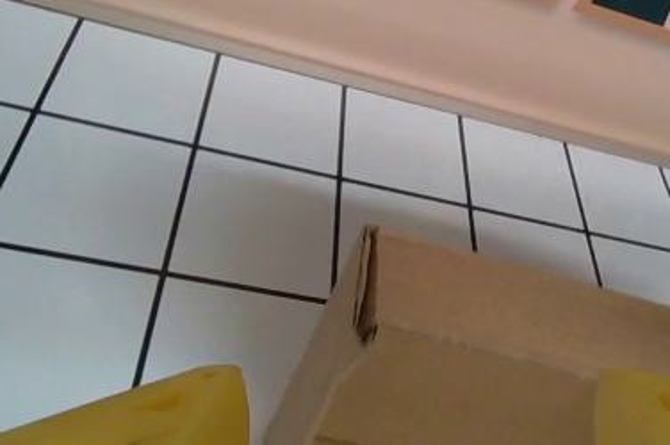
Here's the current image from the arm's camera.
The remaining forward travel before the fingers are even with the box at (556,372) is 4.8 in.
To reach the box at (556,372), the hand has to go right.
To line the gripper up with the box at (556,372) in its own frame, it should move 2.0 in right and 4.5 in down.
